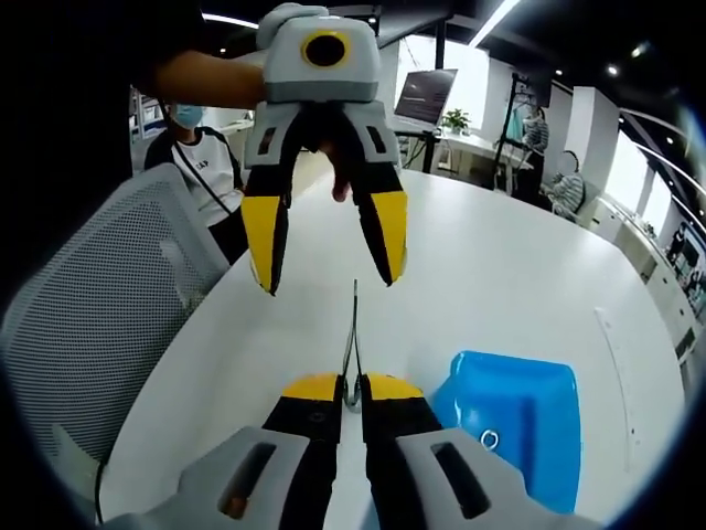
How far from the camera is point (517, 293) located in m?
0.260

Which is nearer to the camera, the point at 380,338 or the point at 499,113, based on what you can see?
the point at 380,338

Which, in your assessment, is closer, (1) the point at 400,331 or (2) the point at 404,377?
(2) the point at 404,377

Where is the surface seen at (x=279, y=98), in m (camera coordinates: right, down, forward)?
(-0.050, -0.115, 0.120)

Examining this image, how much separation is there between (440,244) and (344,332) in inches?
8.25

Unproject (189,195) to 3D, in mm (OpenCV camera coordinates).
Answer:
(-194, -87, 213)

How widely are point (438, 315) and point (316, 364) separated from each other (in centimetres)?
13.3

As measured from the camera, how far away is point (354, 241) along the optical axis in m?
0.324

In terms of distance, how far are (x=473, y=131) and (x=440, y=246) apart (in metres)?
4.150

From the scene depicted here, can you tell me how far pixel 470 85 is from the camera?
8.631 ft

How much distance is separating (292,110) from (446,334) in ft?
0.758

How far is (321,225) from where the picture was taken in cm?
35.1

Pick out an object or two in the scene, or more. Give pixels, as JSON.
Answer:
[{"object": "thin metal tweezers", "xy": [353, 331]}]

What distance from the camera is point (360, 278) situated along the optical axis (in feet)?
0.874

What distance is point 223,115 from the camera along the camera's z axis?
8.900 feet

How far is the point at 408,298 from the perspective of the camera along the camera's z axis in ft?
0.808

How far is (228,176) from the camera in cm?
75.1

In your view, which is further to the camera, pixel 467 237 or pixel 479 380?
pixel 467 237
